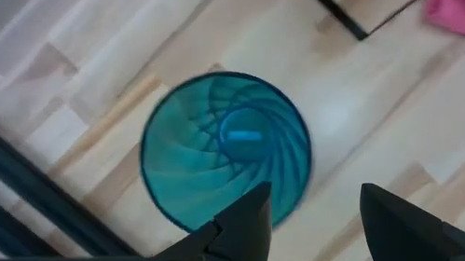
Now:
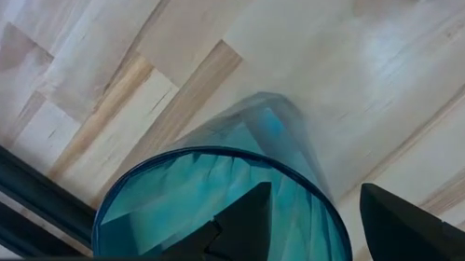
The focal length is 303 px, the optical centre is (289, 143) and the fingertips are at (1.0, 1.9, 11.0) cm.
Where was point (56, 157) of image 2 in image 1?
[59, 155]
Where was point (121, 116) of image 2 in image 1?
[127, 120]
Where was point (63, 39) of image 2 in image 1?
[92, 56]
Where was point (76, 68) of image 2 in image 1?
[96, 79]
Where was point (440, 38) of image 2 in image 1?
[375, 69]
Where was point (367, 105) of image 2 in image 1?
[327, 120]
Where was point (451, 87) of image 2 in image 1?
[386, 105]
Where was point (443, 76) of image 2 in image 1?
[380, 97]
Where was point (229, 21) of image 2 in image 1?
[225, 49]
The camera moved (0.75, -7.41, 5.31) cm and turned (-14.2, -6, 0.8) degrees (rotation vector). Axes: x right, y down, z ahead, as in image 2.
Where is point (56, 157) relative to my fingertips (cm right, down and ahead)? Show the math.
Same point in image 1: (59, 155)
Lens distortion: small
Corrected for the turn = (59, 155) rotated by (14.2, 6, -0.8) degrees = (101, 84)
Disparity in y = 84 - 157 = -73 px
Pixels from centre = 84 - 143 = -59 px
Depth = (focal length * move down - pixels from centre * move ahead) / disparity = (303 * (-7.41) - (-59) * 5.31) / (-73) = (-2245.23 - (-313.29)) / (-73) = -1931.94 / (-73) = 26.5 cm
Right of the camera: about -20.7 cm
Down from the camera: about 1.2 cm
Offset = (right, down, depth) - fingertips = (-20.7, 1.2, 26.5) - (1.0, 1.9, 11.0) = (-21.7, -0.7, 15.5) cm
If I closed now, would that point be between the fingertips? no
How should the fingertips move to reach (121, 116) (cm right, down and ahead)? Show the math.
Same point in image 1: (127, 120)
Lens distortion: small
Corrected for the turn = (127, 120) rotated by (14.2, 6, -0.8) degrees = (158, 47)
Disparity in y = 47 - 116 = -69 px
Pixels from centre = 47 - 143 = -96 px
Depth = (focal length * move down - pixels from centre * move ahead) / disparity = (303 * (-7.41) - (-96) * 5.31) / (-69) = (-2245.23 - (-509.76)) / (-69) = -1735.47 / (-69) = 25.2 cm
Right of the camera = (x - centre x) * depth / focal length = (121 - 289) * 25.2 / 303 = -14.0 cm
Down from the camera = (y - centre y) * depth / focal length = (116 - 143) * 25.2 / 303 = -2.2 cm
Offset = (right, down, depth) - fingertips = (-14.0, -2.2, 25.2) - (1.0, 1.9, 11.0) = (-15.0, -4.1, 14.2) cm
If I closed now, would that point be between the fingertips? no
